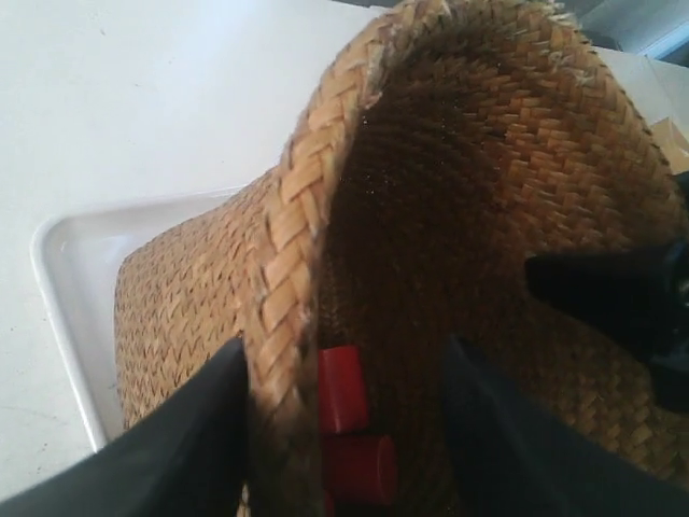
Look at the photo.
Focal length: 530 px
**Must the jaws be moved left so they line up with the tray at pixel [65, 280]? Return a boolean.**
True

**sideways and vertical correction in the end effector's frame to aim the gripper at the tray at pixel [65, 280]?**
Left by 174 mm / down by 71 mm

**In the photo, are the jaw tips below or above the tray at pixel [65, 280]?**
Below

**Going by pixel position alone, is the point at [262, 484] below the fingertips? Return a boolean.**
True

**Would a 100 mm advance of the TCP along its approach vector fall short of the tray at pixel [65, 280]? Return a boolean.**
True

